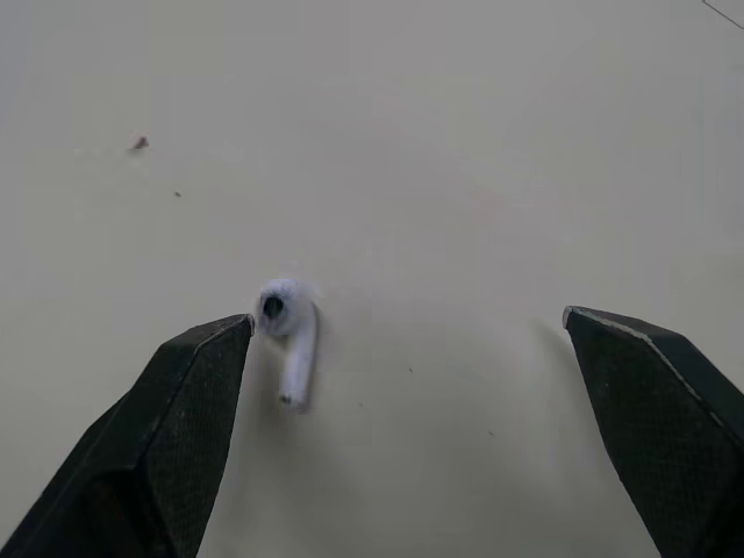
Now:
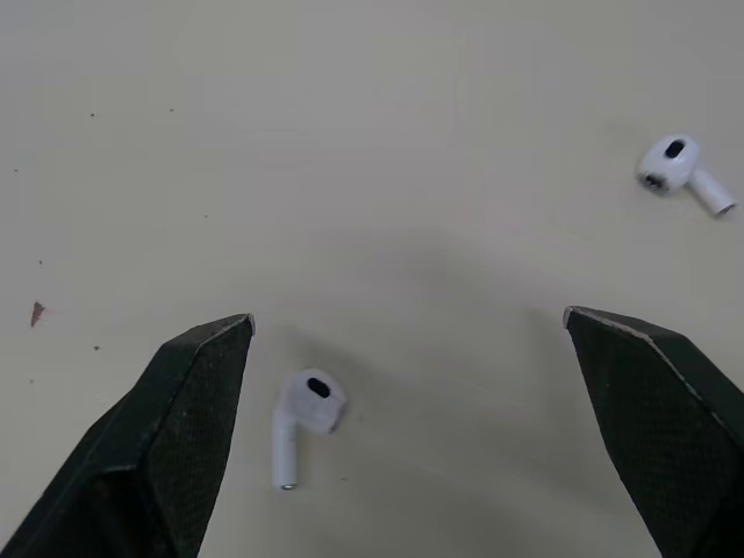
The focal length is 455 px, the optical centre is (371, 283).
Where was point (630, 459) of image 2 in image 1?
on the gripper
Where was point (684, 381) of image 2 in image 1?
on the gripper
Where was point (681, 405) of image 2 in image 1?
on the gripper
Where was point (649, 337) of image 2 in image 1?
on the gripper
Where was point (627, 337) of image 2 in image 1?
on the gripper
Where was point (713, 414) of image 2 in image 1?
on the gripper
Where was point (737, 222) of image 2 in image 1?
out of view
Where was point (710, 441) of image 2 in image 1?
on the gripper
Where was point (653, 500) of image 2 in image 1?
on the gripper
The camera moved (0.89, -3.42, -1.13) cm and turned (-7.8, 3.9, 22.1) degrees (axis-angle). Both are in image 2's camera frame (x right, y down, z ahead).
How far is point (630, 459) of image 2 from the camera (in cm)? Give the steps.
In image 1: it moves with the camera, so can't triangulate
Depth by eye ~ 7.7 cm
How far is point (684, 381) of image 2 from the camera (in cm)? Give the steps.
In image 1: it moves with the camera, so can't triangulate
Depth by eye ~ 6.5 cm
